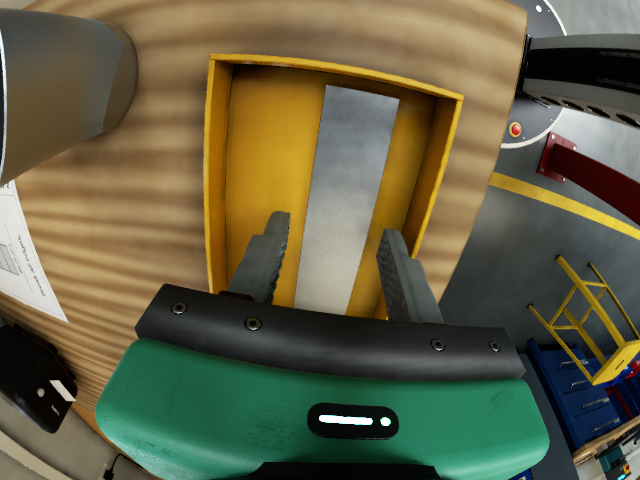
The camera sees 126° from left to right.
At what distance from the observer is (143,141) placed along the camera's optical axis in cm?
15.8

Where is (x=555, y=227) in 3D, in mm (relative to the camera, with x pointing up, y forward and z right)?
(63, 1131, 1194)

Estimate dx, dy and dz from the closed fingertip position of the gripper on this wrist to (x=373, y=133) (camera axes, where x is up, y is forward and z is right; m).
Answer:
(0.055, -0.017, 0.020)

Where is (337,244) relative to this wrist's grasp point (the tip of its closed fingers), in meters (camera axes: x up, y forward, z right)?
(-0.006, 0.019, 0.003)

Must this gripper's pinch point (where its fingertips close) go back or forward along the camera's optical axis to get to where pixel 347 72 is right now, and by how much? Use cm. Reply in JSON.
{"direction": "back", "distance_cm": 4.9}

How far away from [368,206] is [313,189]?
0.034 metres

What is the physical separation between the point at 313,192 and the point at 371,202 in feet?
0.113

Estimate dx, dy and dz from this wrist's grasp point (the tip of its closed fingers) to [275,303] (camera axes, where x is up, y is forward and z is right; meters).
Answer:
(-0.051, 0.050, -0.042)

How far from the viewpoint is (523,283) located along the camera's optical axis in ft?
4.291

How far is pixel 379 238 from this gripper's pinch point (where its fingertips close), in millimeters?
35

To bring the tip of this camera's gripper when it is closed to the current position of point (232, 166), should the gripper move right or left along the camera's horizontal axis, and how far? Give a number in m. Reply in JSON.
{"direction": "left", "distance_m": 0.060}

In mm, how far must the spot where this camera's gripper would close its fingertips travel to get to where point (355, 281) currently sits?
51

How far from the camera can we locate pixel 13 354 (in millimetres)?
247

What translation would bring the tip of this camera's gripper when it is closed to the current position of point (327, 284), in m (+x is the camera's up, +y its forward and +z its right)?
(-0.034, 0.035, -0.003)

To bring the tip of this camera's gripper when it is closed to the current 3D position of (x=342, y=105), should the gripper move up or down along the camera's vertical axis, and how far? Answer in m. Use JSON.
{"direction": "up", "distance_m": 0.068}

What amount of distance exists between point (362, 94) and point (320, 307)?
0.484 feet

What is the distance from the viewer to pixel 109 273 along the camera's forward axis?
21.6cm

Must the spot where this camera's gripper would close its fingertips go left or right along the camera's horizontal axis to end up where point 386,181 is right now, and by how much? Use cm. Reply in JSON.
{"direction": "right", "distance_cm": 3.0}

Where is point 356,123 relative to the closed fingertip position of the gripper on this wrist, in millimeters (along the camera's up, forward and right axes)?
(59, -19, 11)

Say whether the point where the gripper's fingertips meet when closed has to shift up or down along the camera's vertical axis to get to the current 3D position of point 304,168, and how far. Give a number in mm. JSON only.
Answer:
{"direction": "up", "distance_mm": 38}
